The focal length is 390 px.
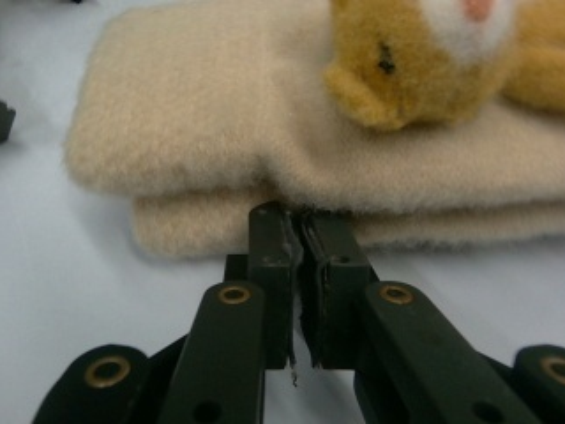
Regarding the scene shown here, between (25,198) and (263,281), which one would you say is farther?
(25,198)

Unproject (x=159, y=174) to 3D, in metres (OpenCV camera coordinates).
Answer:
(-0.028, -0.009, 0.086)

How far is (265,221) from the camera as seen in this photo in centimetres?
8.8

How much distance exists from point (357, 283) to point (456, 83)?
4.2 cm

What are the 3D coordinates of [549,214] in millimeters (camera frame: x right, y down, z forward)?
(67, 1, 100)

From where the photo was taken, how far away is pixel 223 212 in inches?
3.75

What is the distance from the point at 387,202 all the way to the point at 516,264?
0.040 m

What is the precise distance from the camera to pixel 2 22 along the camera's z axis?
0.185m

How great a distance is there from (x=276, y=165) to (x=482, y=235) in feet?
0.182

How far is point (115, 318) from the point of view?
111mm

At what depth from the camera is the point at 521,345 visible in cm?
10.4

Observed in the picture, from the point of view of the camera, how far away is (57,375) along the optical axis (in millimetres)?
104

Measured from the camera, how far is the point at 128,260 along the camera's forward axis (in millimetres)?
120

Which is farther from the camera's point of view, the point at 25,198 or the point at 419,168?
the point at 25,198

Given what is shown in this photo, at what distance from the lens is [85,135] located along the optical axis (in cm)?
8.6

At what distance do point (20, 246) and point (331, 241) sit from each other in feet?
0.351
